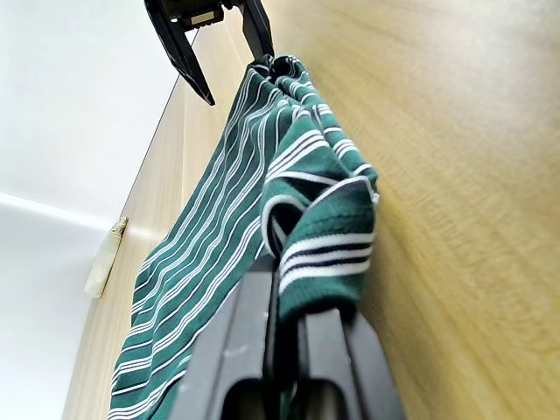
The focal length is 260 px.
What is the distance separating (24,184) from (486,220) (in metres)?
1.088

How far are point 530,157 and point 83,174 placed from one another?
1.022m

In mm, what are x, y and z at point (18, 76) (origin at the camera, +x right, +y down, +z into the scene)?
(-636, -356, 619)

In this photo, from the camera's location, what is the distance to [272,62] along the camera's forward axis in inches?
7.99

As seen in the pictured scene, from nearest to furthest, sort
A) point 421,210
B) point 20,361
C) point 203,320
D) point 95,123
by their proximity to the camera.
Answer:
point 421,210
point 203,320
point 20,361
point 95,123

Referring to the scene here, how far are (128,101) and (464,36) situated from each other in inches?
33.44

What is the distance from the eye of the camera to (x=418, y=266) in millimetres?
85

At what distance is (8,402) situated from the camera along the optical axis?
51.0cm

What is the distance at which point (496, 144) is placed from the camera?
0.078 metres

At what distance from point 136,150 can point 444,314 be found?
0.932 metres

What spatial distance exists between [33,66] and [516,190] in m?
0.934

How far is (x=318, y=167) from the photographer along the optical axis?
0.294 ft

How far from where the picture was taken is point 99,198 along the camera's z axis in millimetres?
882

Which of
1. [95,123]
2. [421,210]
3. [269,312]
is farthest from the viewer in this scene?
[95,123]

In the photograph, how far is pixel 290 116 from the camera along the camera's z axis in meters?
0.136

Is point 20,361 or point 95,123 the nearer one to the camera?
point 20,361

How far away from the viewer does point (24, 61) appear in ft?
1.989

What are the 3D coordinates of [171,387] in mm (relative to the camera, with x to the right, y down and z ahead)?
(-76, 109, 179)

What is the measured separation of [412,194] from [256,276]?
0.062m

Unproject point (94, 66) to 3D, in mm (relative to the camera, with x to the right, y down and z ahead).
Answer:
(-476, -397, 662)

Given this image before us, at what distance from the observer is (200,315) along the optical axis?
17.7 centimetres

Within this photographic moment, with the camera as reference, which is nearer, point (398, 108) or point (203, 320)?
point (398, 108)

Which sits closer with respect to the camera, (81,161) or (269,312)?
(269,312)
